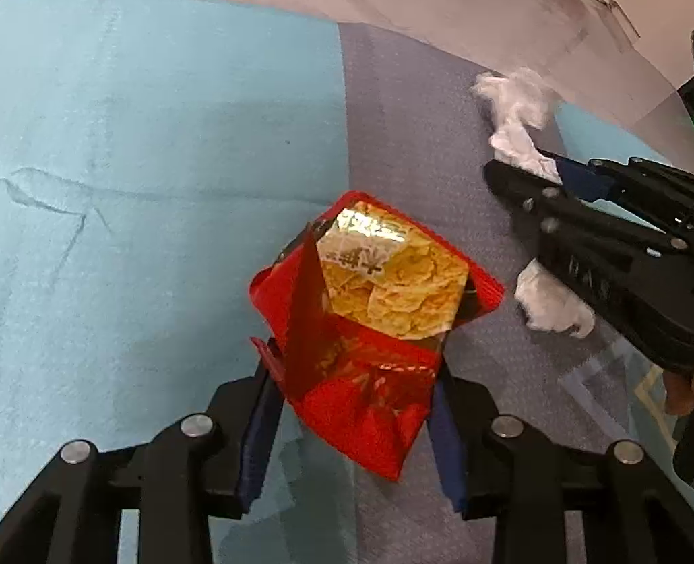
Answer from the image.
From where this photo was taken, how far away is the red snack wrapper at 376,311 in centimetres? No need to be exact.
approx. 10 cm
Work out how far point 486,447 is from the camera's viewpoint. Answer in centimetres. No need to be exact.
approx. 8 cm
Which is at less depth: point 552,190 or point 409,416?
point 409,416
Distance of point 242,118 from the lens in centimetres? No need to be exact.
approx. 15 cm
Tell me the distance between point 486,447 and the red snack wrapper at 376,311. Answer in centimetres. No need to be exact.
approx. 4 cm
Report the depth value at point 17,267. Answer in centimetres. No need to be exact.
approx. 11 cm
